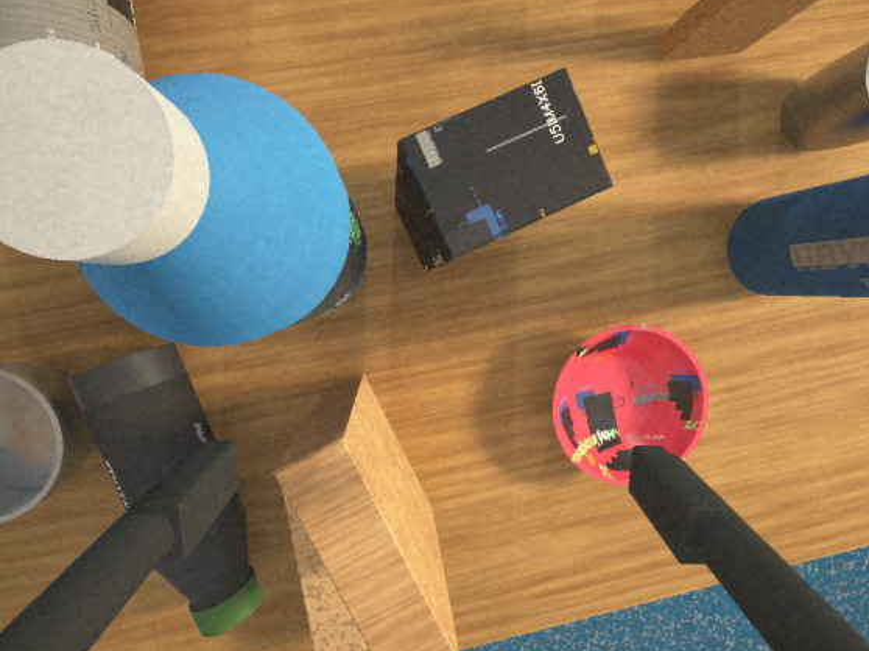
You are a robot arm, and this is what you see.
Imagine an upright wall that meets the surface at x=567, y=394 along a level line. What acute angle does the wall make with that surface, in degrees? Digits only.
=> 43
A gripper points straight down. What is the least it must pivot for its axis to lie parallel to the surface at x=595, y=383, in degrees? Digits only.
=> 90
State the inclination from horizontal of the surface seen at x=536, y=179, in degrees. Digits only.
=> 0
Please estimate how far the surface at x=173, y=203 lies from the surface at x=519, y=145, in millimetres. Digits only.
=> 98
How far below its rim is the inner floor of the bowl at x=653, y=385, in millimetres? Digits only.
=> 18
